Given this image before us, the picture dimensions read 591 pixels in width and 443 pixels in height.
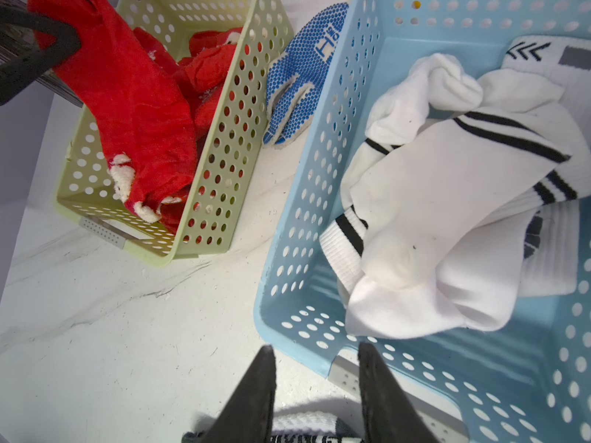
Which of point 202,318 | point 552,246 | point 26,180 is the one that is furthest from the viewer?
point 26,180

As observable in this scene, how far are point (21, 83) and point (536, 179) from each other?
0.36 meters

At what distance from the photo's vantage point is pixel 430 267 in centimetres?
14.7

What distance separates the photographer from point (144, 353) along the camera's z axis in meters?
0.34

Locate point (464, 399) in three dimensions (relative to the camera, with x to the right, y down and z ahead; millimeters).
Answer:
(112, 110, 158)

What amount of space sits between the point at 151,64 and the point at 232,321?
0.25m

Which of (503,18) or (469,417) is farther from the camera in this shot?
(503,18)

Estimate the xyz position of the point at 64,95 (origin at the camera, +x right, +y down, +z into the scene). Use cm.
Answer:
(-35.6, -18.2, 40.9)

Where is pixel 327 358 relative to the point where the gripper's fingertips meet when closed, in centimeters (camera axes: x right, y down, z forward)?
(1.3, 3.4, 6.7)

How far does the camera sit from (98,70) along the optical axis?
233 millimetres

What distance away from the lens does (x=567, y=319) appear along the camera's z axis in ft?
0.53

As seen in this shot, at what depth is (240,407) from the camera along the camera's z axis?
2.65 inches

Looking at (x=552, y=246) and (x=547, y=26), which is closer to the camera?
(x=552, y=246)

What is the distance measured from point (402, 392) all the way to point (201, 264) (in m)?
0.29

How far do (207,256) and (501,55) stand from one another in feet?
1.18

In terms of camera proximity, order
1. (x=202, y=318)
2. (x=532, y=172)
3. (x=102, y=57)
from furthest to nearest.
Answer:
(x=202, y=318) > (x=102, y=57) > (x=532, y=172)

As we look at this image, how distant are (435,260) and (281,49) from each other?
0.27 metres

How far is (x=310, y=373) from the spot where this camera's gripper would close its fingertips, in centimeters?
17.6

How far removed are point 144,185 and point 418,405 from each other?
0.892 feet

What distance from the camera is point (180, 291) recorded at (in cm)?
32.4

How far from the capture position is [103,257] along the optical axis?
1.300 ft

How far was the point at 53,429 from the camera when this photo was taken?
0.39 m

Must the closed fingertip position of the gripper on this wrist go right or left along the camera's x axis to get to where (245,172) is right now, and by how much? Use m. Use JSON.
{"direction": "left", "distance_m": 0.064}

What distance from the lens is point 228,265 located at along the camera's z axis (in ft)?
0.98

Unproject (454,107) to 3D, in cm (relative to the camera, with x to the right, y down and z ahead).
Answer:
(13.1, -8.7, 19.2)

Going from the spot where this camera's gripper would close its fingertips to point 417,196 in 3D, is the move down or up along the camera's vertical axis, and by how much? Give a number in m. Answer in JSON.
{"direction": "up", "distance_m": 0.065}
